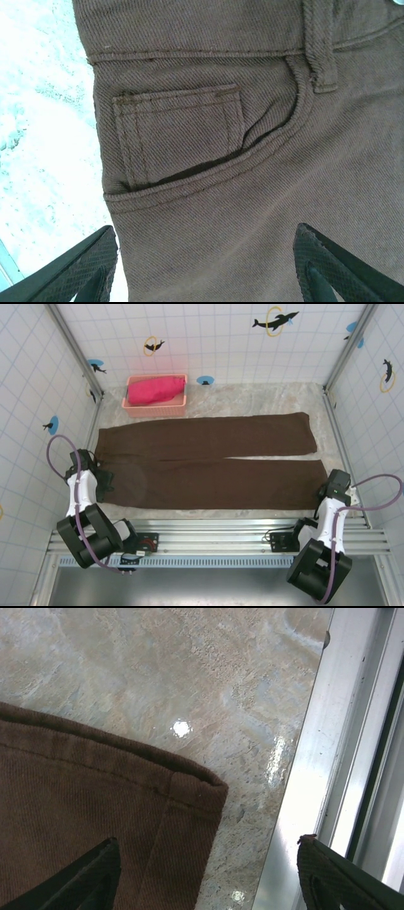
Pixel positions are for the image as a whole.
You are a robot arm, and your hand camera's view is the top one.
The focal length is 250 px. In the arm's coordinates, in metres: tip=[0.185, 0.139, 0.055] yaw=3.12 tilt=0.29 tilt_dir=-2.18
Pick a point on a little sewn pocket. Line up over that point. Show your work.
Little sewn pocket: pixel (180, 135)
Where the gripper would land: (194, 203)
Gap right in the image ≈ -0.007 m
Gap up in the image ≈ 0.036 m
Image right, in the arm's axes = (cos(yaw), sin(yaw)) = (cos(3.12), sin(3.12)) = (-1.000, 0.022)
Image up, in the arm's axes = (-sin(yaw), cos(yaw)) = (-0.022, -1.000)
Move = gap right × image right + gap up × image up = -0.007 × (-1.000, 0.022) + 0.036 × (-0.022, -1.000) = (0.006, -0.036) m
Target = tip + move = (0.185, 0.139) + (0.006, -0.036) = (0.191, 0.103) m
Distance to move = √(0.006² + (-0.036)²) = 0.036 m
Lined up to begin with (within 0.02 m)? 0.036 ≥ 0.02, so no
